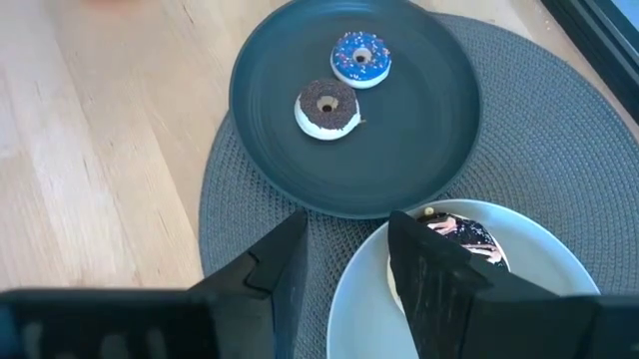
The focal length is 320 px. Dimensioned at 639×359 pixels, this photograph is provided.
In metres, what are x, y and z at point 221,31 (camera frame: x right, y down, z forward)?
(-0.089, -0.136, 0.293)

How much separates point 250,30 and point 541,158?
0.281 m

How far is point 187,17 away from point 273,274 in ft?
1.010

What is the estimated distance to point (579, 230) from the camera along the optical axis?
258mm

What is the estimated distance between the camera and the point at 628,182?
27.0 cm

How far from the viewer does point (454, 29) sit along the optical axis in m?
0.302

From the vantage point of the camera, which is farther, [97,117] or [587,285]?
[97,117]

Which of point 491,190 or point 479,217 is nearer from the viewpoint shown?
point 479,217

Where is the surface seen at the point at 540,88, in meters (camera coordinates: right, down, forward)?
(0.203, -0.084, 0.290)

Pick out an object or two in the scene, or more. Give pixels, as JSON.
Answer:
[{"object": "chocolate donut", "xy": [461, 237]}]

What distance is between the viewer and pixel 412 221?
9.6 cm

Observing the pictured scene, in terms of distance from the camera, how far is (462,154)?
0.245 metres

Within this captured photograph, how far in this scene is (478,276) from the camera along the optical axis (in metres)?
0.064

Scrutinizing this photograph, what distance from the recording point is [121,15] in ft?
0.963

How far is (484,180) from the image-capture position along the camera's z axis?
0.265 meters

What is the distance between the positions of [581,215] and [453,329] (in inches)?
10.69

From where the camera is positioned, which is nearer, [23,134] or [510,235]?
[510,235]

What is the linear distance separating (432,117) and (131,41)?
0.897 feet
